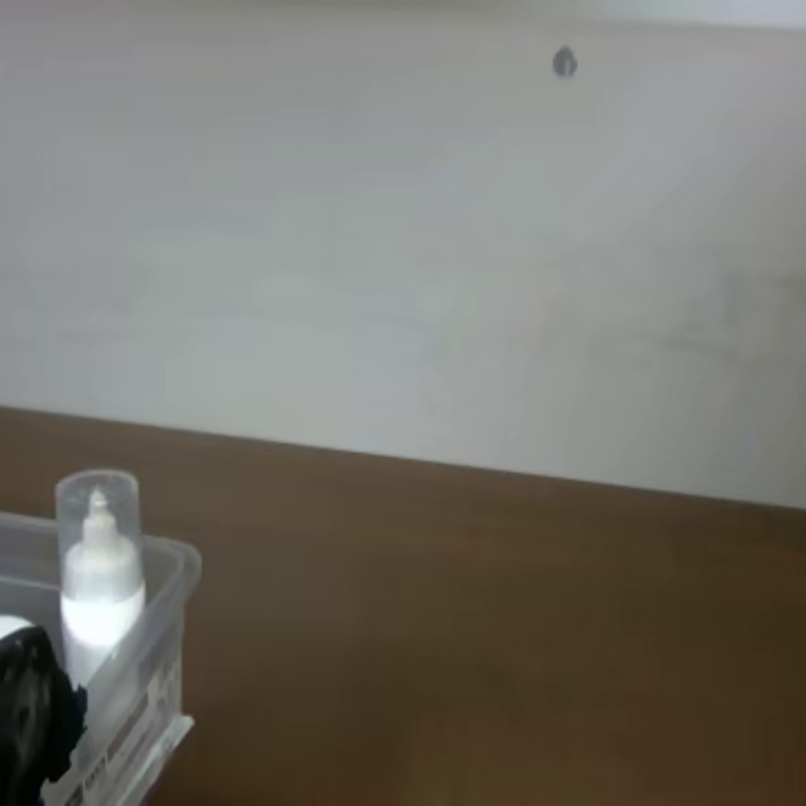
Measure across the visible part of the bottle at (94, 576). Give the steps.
True span ≈ 3.0 cm
Edges: (62, 578), (142, 575)
Span in pixels = √((142 − 62)² + (578 − 575)²) = 80 px
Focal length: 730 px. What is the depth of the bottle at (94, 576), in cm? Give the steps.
Depth = focal length × true span ÷ span in pixels = 730 × 3.0 ÷ 80 = 27.4 cm
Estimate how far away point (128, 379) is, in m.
0.694
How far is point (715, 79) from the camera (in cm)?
52.9
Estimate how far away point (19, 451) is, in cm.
62.6
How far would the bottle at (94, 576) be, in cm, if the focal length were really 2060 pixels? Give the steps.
Depth = focal length × true span ÷ span in pixels = 2060 × 3.0 ÷ 80 = 77.2 cm
